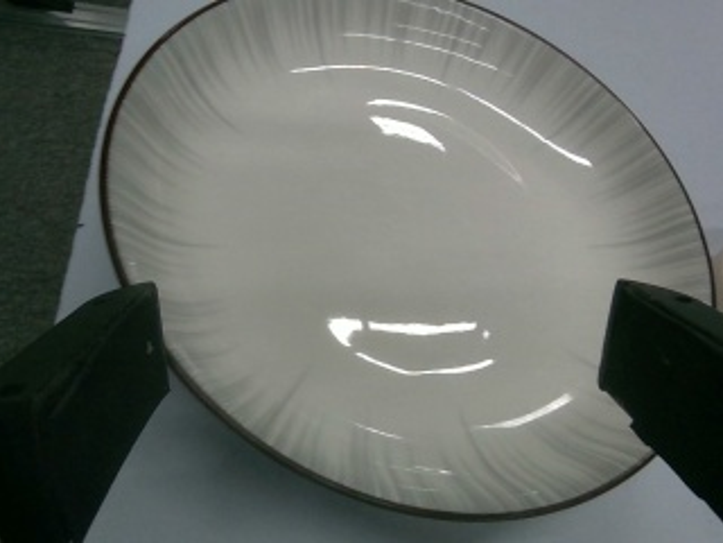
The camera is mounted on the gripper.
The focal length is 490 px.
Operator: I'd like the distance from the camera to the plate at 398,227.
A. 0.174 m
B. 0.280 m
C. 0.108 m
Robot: A
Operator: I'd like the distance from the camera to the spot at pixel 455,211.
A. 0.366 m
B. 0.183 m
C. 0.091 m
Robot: B
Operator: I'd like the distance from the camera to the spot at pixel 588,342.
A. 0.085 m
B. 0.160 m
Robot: B
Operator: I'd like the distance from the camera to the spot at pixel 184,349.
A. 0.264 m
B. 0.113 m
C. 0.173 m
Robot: B
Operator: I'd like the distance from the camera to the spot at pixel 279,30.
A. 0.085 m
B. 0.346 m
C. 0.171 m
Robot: C
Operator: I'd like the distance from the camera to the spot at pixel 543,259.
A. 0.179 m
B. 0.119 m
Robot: A
